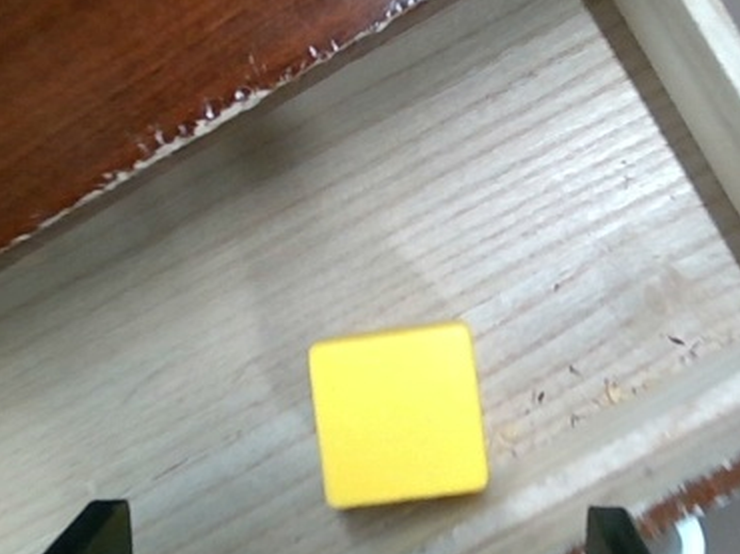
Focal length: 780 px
If the robot kept only the right half of the image, would the part of the drawer at column 565, row 165 still be visible?
A) yes
B) no
A
If an object sitting exactly at the photo's centre swapped places with the drawer at column 565, row 165, which way would that object move, left or right?
A) right
B) left
A
